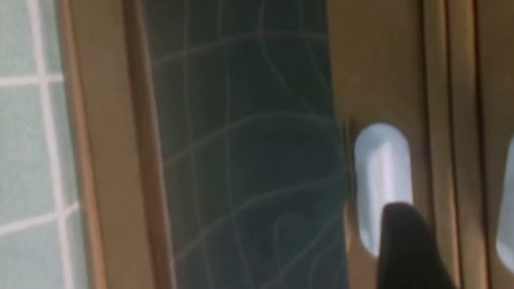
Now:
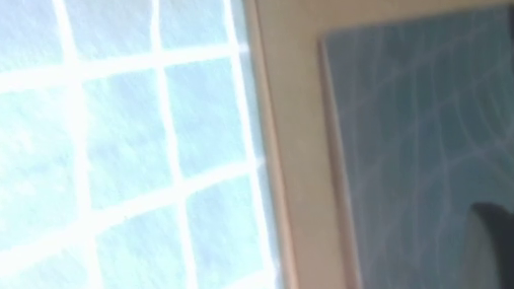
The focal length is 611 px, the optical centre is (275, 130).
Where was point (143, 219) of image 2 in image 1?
out of view
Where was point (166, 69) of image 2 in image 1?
out of view
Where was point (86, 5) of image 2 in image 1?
out of view
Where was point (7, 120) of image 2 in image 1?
out of view
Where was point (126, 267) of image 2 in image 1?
out of view
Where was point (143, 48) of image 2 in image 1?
out of view
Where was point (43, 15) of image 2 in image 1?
out of view
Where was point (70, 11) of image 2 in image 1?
out of view
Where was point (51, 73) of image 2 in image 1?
out of view
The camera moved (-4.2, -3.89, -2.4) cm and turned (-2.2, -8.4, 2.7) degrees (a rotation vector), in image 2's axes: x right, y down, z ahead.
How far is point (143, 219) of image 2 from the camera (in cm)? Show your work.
Match in image 1: out of view, so can't triangulate
Depth ≈ 20.9 cm
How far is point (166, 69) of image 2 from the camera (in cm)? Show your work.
Match in image 1: out of view, so can't triangulate
Depth ≈ 22.2 cm
